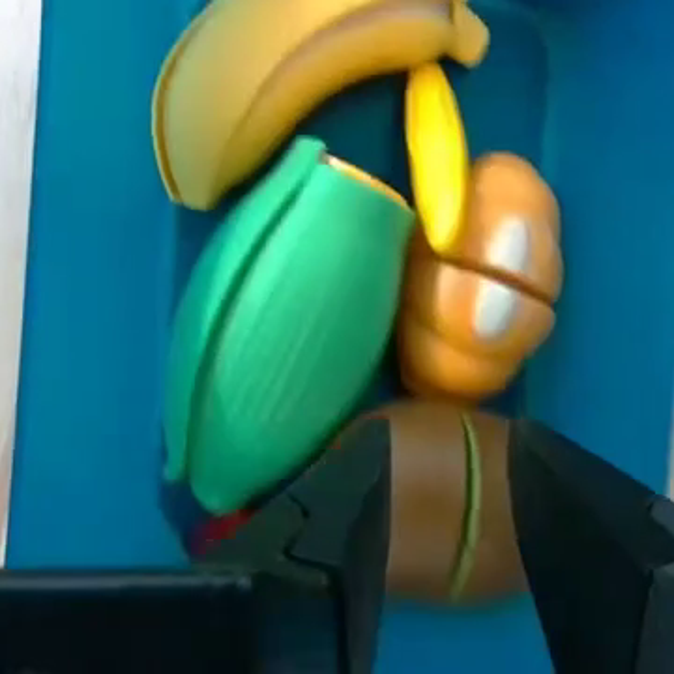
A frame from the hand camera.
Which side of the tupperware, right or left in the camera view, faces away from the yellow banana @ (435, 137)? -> Right
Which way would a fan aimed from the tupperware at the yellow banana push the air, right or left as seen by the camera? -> Left
